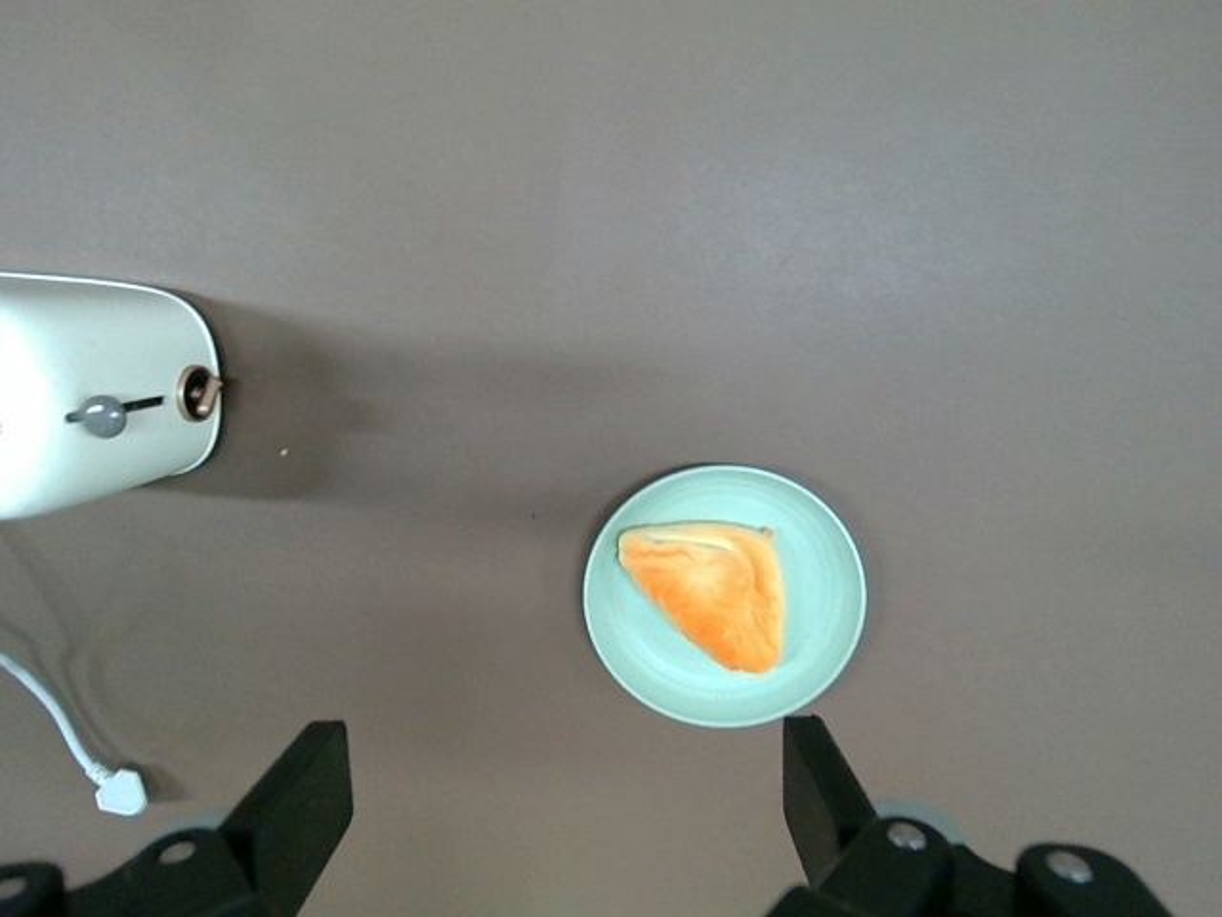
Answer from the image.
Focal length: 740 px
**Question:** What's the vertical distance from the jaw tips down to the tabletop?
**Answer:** 38.0 cm

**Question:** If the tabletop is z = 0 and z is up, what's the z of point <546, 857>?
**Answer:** 0.0 cm

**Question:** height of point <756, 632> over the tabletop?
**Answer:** 3.1 cm

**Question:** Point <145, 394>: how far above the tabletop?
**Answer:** 9.0 cm

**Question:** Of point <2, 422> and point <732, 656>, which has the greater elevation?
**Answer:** Point <2, 422>

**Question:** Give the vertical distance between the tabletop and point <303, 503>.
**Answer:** 0.0 cm

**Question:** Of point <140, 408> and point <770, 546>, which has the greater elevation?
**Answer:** Point <140, 408>

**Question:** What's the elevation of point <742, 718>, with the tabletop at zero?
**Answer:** 1.8 cm

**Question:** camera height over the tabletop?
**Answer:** 51.9 cm

